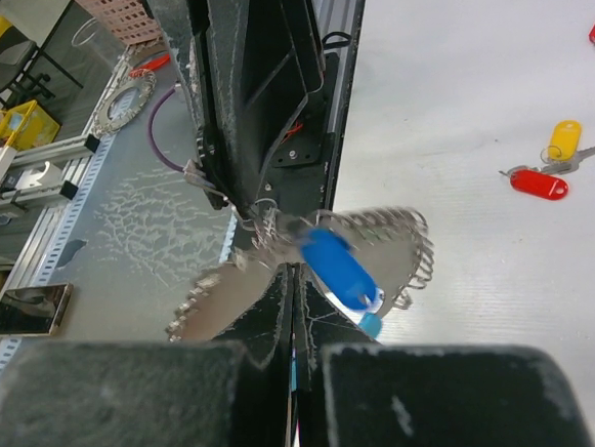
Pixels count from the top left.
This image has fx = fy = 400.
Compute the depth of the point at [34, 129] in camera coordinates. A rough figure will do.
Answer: 264 centimeters from the camera.
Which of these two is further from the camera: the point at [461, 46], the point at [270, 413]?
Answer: The point at [461, 46] is further away.
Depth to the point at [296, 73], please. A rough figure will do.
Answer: Close to 19 centimeters.
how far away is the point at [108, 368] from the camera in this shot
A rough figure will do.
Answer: Approximately 3 centimeters.
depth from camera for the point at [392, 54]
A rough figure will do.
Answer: Looks like 54 centimeters.
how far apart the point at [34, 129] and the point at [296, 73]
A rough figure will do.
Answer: roughly 306 centimeters
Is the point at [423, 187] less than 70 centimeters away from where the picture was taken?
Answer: yep
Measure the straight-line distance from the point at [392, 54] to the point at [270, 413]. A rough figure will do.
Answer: ~57 centimeters
